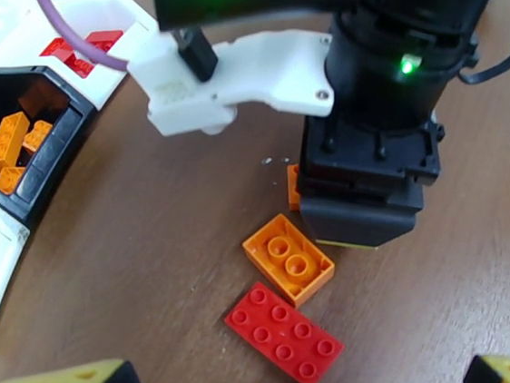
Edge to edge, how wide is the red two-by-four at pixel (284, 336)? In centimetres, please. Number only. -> 3.2
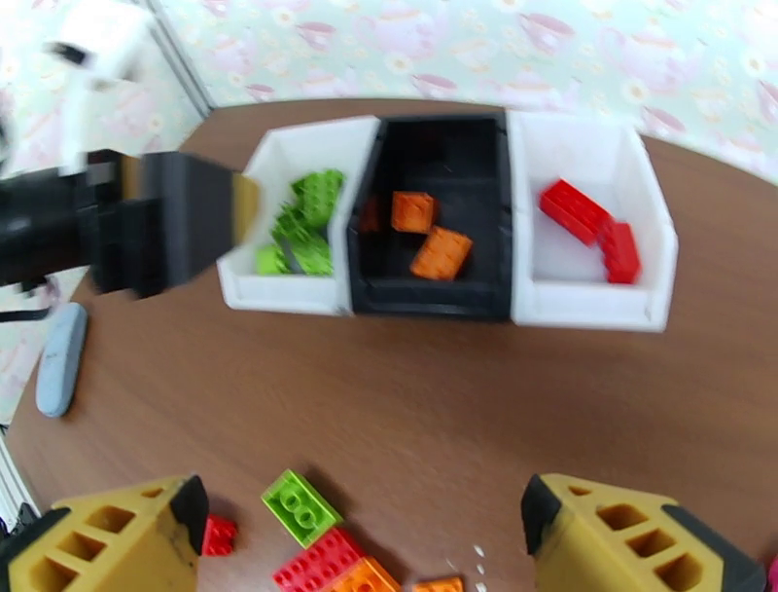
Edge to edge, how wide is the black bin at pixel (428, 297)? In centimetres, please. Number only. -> 11.2
